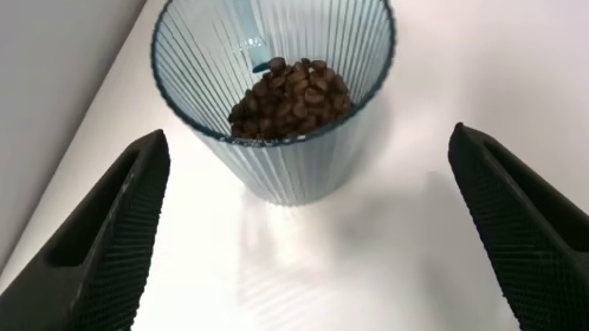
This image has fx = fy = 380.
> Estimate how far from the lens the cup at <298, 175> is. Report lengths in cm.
about 15.1 cm
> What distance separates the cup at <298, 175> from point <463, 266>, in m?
about 0.108 m
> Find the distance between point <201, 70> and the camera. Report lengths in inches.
about 6.3 in
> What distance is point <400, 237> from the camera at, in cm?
about 20.6 cm
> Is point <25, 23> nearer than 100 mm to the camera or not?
no
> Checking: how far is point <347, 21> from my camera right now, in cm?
about 15.7 cm
